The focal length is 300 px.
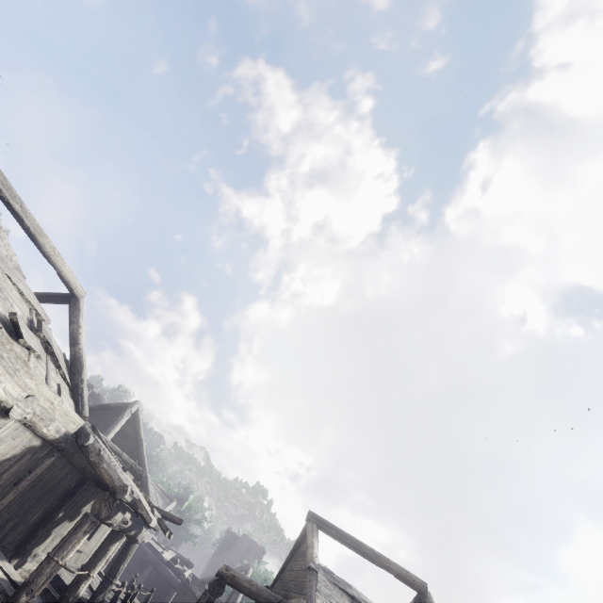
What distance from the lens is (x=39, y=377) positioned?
6.95 metres

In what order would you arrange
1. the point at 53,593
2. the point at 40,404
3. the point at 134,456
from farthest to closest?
the point at 134,456, the point at 53,593, the point at 40,404

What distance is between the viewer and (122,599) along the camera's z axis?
12906 millimetres

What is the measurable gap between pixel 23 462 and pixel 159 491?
27317 millimetres

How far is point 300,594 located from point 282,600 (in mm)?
2103

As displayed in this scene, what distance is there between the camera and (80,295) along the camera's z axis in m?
11.6

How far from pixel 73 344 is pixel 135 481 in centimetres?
513

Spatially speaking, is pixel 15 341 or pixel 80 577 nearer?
pixel 15 341

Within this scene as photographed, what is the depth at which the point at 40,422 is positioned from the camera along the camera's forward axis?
24.0 feet

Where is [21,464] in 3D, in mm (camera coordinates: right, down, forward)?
(-6958, 4058, 7484)

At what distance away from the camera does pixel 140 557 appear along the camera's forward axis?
23.1 meters

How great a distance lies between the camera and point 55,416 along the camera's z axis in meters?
7.79

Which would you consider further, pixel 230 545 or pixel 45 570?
pixel 230 545

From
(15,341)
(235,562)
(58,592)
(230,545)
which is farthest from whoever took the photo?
(230,545)

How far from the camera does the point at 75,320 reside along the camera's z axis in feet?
35.5

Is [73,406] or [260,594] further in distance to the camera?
[260,594]

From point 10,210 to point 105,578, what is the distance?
12.0 m

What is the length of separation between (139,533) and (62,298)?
29.0ft

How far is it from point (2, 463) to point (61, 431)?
3.99ft

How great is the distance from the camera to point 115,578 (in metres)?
9.94

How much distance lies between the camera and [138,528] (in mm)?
9867

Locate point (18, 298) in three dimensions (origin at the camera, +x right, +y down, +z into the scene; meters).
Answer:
(-6.84, -0.08, 7.28)

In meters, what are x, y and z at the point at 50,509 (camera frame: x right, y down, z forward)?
(-7.50, 6.21, 9.01)
